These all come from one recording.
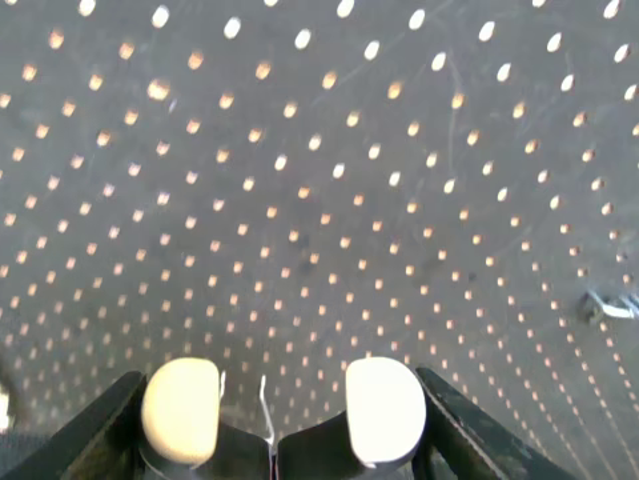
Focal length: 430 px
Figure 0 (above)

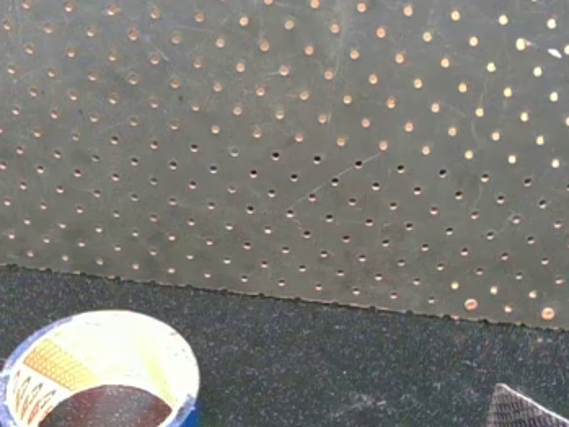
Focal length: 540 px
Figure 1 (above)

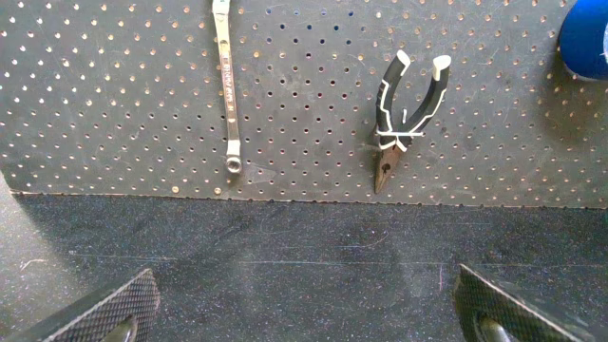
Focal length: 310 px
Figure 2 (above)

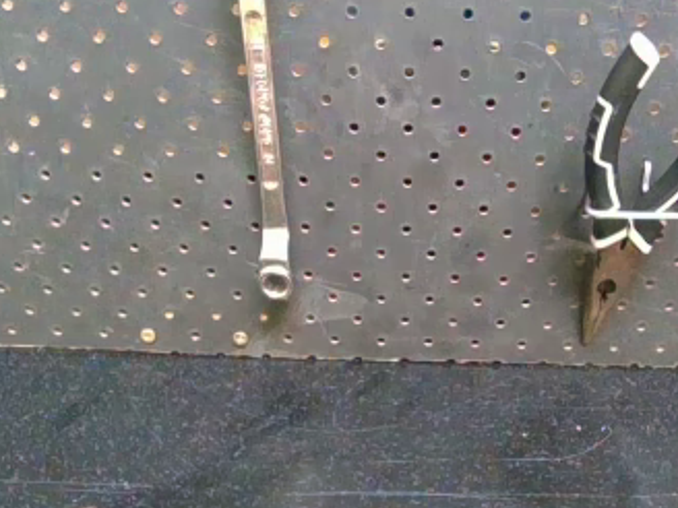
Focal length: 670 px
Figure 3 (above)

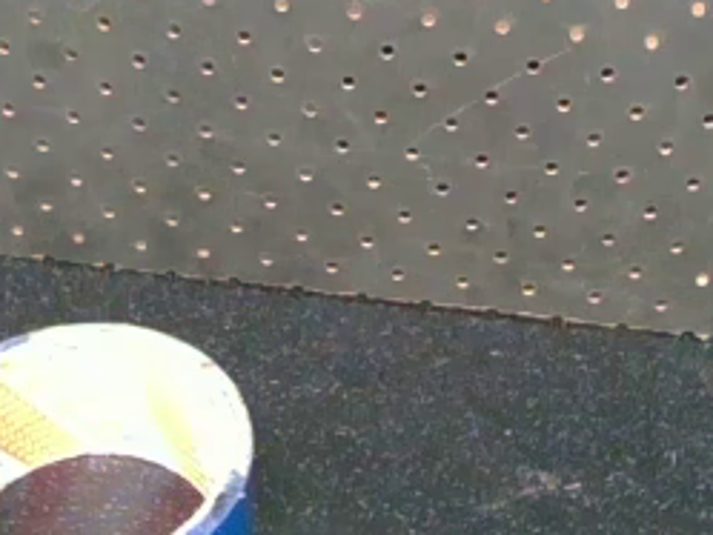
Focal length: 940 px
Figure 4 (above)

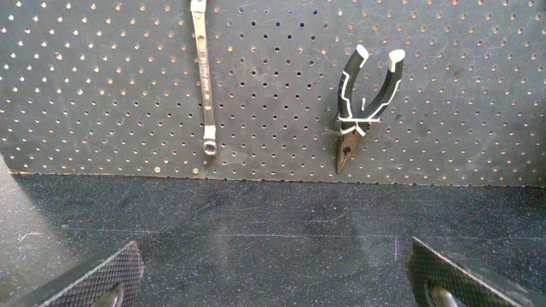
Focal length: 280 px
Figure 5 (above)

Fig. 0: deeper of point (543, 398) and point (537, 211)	point (543, 398)
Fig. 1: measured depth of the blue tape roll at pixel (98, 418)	270 mm
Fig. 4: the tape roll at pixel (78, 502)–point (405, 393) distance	117 mm
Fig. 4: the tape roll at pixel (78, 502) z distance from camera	289 mm
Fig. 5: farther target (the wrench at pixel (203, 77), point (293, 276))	the wrench at pixel (203, 77)
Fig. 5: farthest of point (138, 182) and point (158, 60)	point (138, 182)
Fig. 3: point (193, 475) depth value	307 mm
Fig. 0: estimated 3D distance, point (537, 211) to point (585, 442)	249 mm
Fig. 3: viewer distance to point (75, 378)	374 mm
